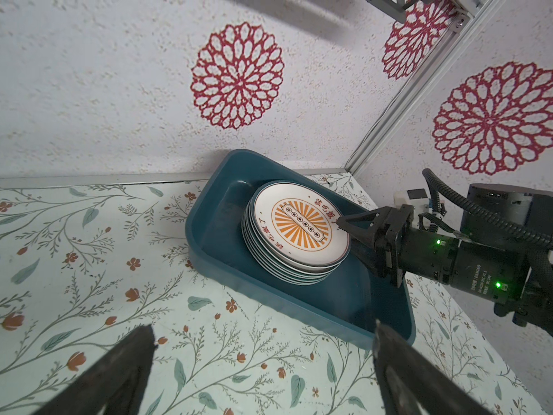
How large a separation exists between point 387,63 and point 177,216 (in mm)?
543

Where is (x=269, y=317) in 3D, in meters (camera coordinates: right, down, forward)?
(-0.013, 0.148, 0.335)

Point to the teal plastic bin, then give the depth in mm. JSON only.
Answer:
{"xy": [215, 230], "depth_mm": 377}

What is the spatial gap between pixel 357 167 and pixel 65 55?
2.347 feet

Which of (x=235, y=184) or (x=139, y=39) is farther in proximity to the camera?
(x=235, y=184)

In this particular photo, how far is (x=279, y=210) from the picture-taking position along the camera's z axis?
1.350 feet

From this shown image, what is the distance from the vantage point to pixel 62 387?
206 mm

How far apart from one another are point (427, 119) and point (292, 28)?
1.431 feet

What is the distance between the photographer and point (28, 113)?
0.281m

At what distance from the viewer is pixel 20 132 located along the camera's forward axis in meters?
0.289

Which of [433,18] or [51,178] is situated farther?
[433,18]

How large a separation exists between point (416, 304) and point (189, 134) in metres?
0.544

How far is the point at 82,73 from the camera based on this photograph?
11.04 inches

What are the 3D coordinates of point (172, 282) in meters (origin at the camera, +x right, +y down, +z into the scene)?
(-0.143, 0.095, 0.307)

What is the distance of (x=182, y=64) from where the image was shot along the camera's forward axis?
333mm

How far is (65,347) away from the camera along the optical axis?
223mm

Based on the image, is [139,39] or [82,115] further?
[82,115]

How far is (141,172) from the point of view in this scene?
42.0 centimetres
